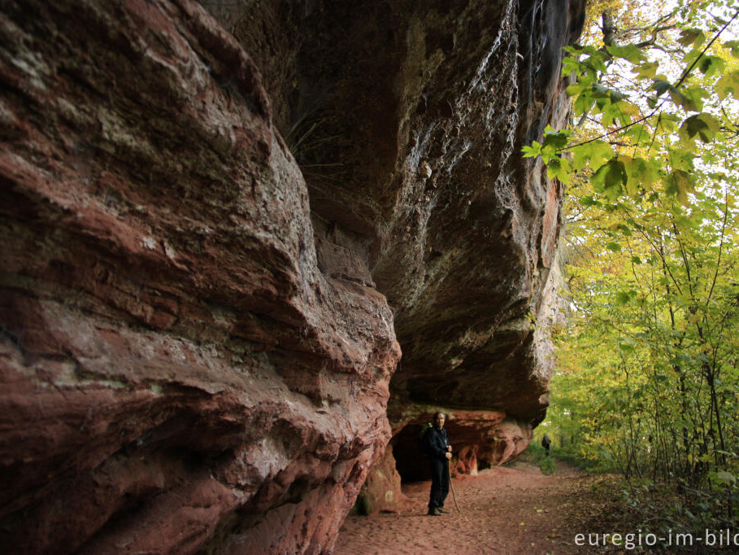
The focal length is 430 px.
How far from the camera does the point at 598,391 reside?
8.06 meters

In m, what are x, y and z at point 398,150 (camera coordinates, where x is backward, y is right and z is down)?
(-4.43, 0.31, -1.32)

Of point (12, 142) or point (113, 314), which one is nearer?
point (12, 142)

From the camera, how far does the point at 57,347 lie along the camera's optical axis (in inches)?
67.9

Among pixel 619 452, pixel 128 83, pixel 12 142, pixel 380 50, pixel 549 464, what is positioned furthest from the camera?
pixel 549 464

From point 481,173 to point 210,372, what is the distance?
14.7ft

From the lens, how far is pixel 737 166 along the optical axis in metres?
5.09

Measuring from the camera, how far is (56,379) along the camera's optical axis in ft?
5.48

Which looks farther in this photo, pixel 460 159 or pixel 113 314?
pixel 460 159

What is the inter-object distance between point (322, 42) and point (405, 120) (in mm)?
1041

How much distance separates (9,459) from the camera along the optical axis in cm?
154

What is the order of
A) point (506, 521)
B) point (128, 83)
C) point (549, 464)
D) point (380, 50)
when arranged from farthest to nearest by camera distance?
1. point (549, 464)
2. point (506, 521)
3. point (380, 50)
4. point (128, 83)

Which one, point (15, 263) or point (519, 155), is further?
point (519, 155)

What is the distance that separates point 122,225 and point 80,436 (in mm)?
920

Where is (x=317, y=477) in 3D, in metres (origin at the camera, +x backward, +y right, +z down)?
(-3.57, -0.43, 1.66)

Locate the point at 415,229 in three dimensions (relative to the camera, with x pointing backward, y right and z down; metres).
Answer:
(-5.67, 0.61, -0.63)

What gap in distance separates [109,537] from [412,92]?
3984mm

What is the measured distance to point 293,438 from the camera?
3040 mm

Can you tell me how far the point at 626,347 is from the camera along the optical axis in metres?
5.51

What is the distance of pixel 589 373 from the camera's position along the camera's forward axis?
30.5 ft

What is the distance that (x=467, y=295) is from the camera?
756 centimetres

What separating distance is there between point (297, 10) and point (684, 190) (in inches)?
121

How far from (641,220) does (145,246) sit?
17.8 ft
